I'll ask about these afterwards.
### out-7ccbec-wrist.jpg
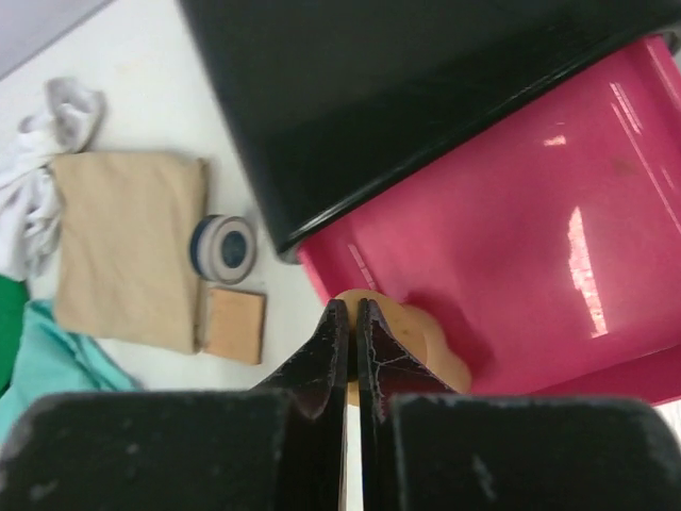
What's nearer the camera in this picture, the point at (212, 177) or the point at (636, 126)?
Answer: The point at (636, 126).
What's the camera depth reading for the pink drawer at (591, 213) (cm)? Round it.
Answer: 20 cm.
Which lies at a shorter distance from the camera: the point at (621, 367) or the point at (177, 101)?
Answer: The point at (621, 367).
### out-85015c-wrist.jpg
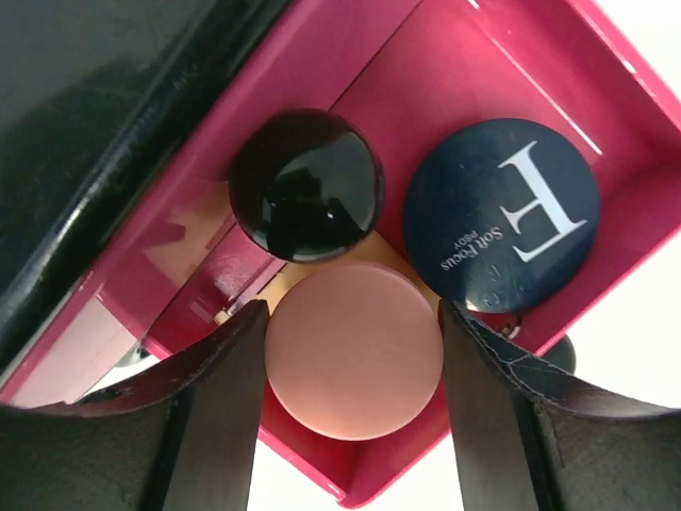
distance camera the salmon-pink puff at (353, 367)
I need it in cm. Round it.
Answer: 13 cm.
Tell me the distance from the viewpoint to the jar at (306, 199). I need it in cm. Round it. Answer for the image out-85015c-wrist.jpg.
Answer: 8 cm.
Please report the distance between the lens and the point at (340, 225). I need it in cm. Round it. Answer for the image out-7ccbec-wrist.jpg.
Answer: 24 cm.
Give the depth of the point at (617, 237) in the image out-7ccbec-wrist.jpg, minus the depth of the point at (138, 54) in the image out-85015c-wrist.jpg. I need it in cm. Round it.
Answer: 14 cm.
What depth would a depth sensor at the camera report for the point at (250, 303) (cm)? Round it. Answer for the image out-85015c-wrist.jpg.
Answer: 14 cm.
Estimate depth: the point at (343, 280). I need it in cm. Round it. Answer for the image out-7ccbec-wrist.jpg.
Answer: 24 cm.
